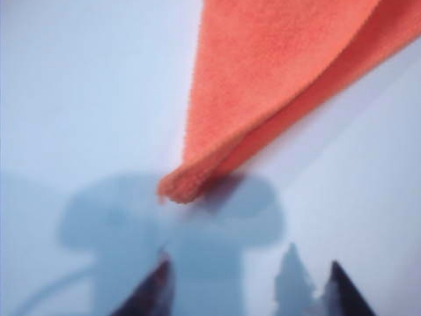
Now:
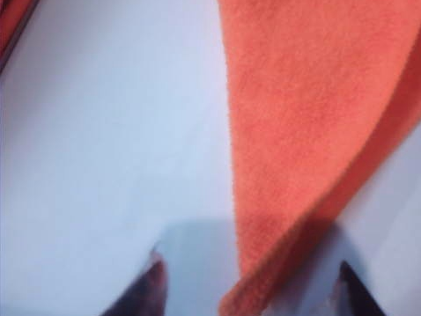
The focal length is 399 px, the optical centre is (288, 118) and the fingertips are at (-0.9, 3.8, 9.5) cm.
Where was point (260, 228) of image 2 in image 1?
[208, 129]
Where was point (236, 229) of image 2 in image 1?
[186, 127]
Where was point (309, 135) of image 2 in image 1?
[270, 61]
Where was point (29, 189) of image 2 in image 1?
out of view
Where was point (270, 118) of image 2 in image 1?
[238, 37]
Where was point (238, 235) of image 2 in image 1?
[187, 131]
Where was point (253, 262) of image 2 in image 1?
[196, 154]
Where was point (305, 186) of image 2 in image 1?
[256, 103]
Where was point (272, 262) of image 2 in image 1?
[213, 157]
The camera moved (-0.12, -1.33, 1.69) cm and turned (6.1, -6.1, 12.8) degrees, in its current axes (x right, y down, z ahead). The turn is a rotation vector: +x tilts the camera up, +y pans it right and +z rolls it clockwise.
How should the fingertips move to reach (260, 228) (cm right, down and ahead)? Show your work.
Match in image 1: (208, 129)
Lens distortion: small
Without the rotation = (208, 129) rotated by (-6.1, 6.1, -12.8) degrees = (260, 184)
Shift in y = 184 - 228 = -44 px
Pixels from centre = 184 - 118 = 66 px
Depth = (focal length * move down - pixels from centre * move ahead) / shift = (399 * (-1.33) - 66 * 1.69) / (-44) = (-530.67 - 111.54) / (-44) = -642.21 / (-44) = 14.6 cm
Right of the camera = (x - centre x) * depth / focal length = (260 - 288) * 14.6 / 399 = -1.0 cm
Down from the camera = (y - centre y) * depth / focal length = (228 - 118) * 14.6 / 399 = 4.0 cm
From the fingertips = (right, down, depth) - fingertips = (-1.0, 4.0, 14.6) - (-0.9, 3.8, 9.5) = (-0.1, 0.2, 5.1) cm
Between the fingers? no
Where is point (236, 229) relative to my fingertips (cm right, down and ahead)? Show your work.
Match in image 1: (186, 127)
Lens distortion: small
Without the rotation = (186, 127) rotated by (-6.1, 6.1, -12.8) degrees = (238, 186)
Shift in y = 186 - 229 = -43 px
Pixels from centre = 186 - 118 = 68 px
Depth = (focal length * move down - pixels from centre * move ahead) / shift = (399 * (-1.33) - 68 * 1.69) / (-43) = (-530.67 - 114.92) / (-43) = -645.59 / (-43) = 15.0 cm
Right of the camera = (x - centre x) * depth / focal length = (236 - 288) * 15.0 / 399 = -2.0 cm
Down from the camera = (y - centre y) * depth / focal length = (229 - 118) * 15.0 / 399 = 4.2 cm
From the fingertips = (right, down, depth) - fingertips = (-2.0, 4.2, 15.0) - (-0.9, 3.8, 9.5) = (-1.1, 0.4, 5.5) cm
Between the fingers? no
